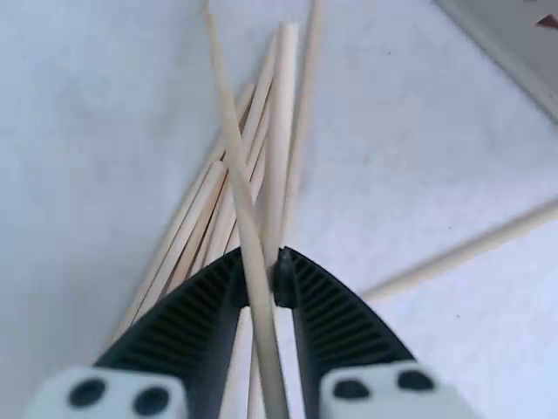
[request] How far is the spot at (47,226) from where the picture was taken?
[reply] 7.5 inches
[request] what depth is the spot at (91,29) at
[reply] 7.2 inches
[request] how far away is the spot at (438,117) from the camera in this shot
[reply] 7.2 inches
[request] please estimate depth for the spot at (399,333)
[reply] 7.5 inches
[request] How far is the spot at (399,333) to the spot at (91,29)?
[reply] 8.1 inches
[request] Find the distance between the spot at (438,117) and the spot at (540,188).
[reply] 2.3 inches
[request] In this picture, how far from the camera is the spot at (137,124)?
[reply] 7.3 inches
